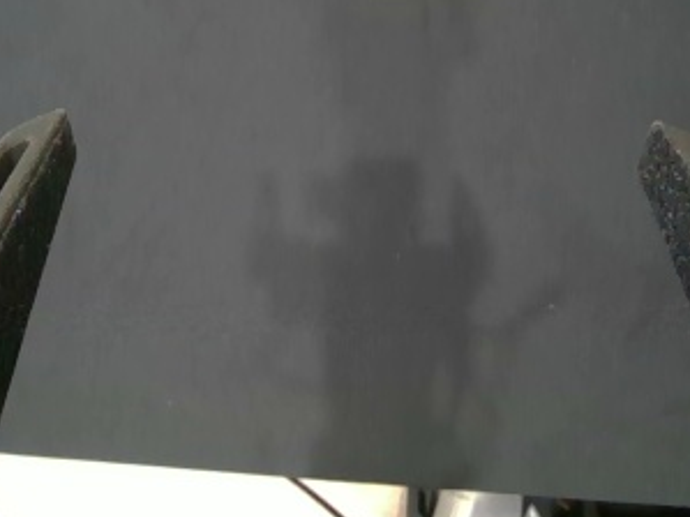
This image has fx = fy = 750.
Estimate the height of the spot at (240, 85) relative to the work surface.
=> It's 0 mm up.
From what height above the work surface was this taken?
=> It's 425 mm up.
